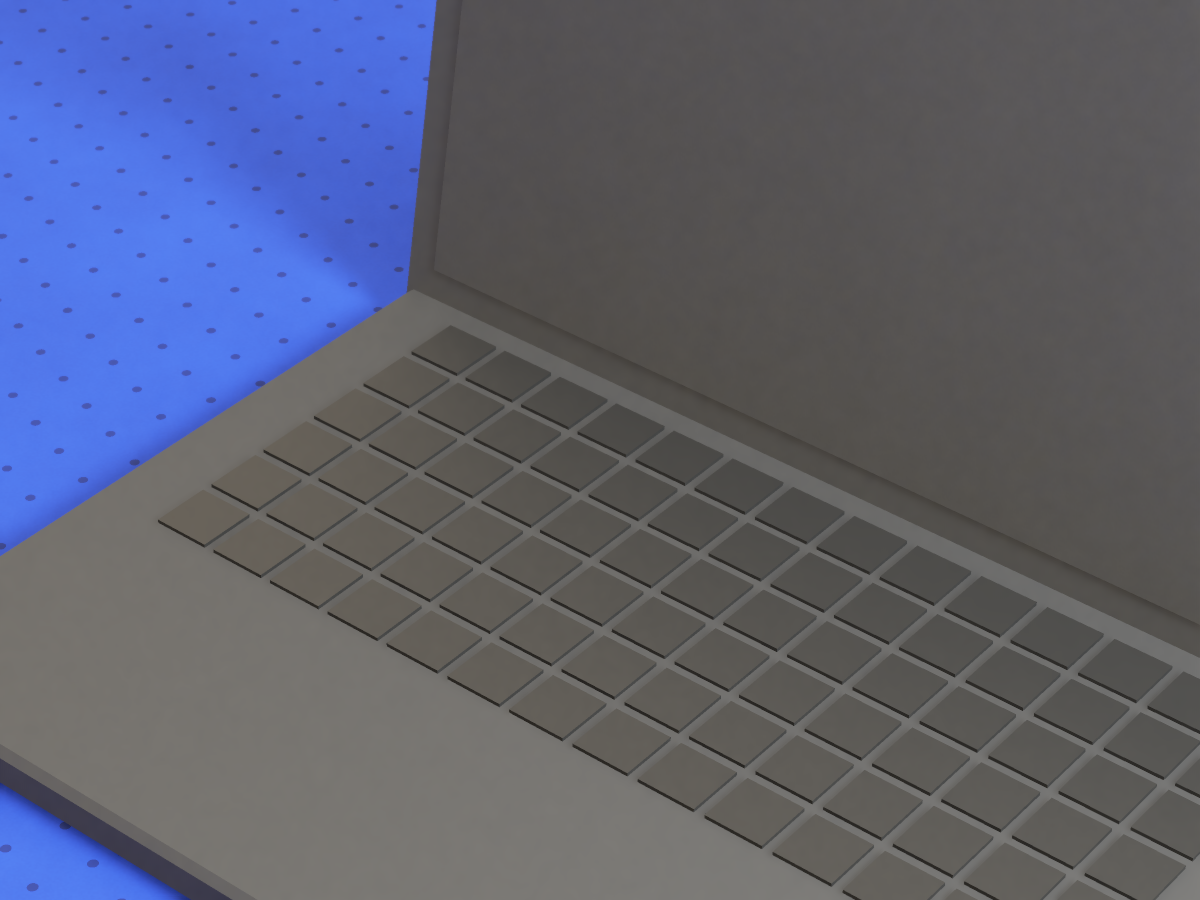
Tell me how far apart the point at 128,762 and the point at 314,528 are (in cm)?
9.4

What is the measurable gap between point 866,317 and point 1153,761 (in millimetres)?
135

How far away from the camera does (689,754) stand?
0.786m

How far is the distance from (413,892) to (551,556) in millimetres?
121

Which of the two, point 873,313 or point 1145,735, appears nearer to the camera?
point 1145,735

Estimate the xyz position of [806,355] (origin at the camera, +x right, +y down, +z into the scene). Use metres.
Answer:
(0.052, -0.024, 0.862)

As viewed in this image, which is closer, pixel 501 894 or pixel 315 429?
pixel 501 894

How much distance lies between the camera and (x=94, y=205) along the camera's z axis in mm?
997

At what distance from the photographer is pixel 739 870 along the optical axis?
757mm

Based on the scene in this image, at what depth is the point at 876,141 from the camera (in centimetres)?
82.8

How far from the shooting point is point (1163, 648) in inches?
32.26

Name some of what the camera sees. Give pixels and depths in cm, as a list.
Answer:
- laptop (688, 491): 86.8 cm

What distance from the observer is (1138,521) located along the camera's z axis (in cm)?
81.5

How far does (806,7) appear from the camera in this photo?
829 millimetres

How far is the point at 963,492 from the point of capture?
0.845 m

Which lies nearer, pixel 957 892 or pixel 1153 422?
pixel 957 892

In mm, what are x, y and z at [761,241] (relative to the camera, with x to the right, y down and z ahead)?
(40, -52, 860)

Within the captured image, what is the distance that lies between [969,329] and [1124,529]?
0.061m
